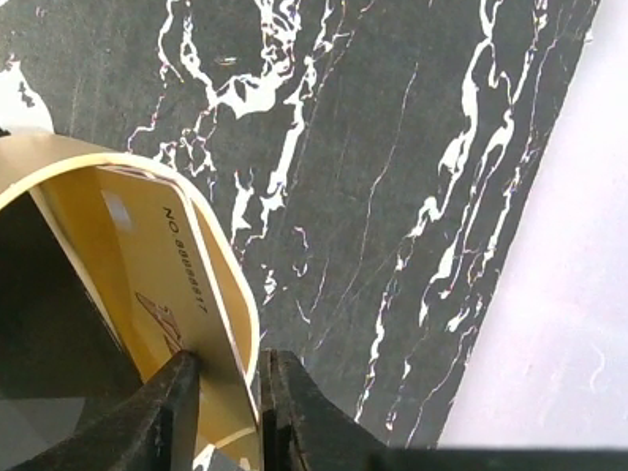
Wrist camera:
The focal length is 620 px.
is the point at column 416, row 48 nearer to camera compared to the point at column 537, row 345
Format: JSON
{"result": true}
Taking depth into account, what's the distance between the point at column 306, row 275 and the point at column 102, row 116, in meters? Format: JSON
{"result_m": 0.115}
Say the depth of the point at column 306, row 275. In meters, please. Format: JSON
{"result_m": 0.260}
What distance separates the point at column 171, row 184 from the camera, in meters? Format: JSON
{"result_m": 0.127}
